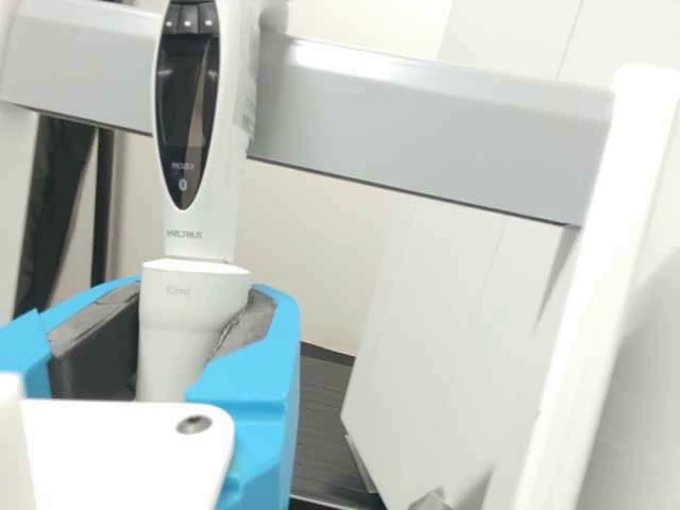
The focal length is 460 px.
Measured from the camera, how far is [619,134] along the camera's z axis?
0.549ft

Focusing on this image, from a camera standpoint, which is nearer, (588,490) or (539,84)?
(539,84)

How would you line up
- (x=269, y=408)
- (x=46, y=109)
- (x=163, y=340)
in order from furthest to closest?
(x=46, y=109)
(x=163, y=340)
(x=269, y=408)

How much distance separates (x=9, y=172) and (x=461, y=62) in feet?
1.072

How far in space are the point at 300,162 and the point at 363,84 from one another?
3.9cm

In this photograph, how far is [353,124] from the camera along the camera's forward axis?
7.24 inches

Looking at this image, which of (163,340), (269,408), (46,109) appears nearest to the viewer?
(269,408)

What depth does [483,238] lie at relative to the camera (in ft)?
1.101

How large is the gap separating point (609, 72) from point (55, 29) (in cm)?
27.6

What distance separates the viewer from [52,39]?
209 mm

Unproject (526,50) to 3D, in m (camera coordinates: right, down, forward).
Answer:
(0.122, -0.138, 0.315)

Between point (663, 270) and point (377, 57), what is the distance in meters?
0.165

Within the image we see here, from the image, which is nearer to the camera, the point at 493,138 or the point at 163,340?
the point at 163,340

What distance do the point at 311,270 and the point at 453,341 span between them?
2.232ft

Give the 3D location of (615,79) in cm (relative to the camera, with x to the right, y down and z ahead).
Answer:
(10.1, -6.6, 17.5)

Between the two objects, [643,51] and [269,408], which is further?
[643,51]

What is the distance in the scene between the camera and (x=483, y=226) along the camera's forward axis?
1.104 feet

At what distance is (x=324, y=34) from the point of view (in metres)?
0.891

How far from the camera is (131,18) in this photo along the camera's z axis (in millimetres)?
200

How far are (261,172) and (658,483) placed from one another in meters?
0.880

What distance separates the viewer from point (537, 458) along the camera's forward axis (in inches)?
6.74

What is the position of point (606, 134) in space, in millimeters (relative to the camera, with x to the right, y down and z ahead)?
(95, -44, 170)

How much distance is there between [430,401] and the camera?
1.248 ft
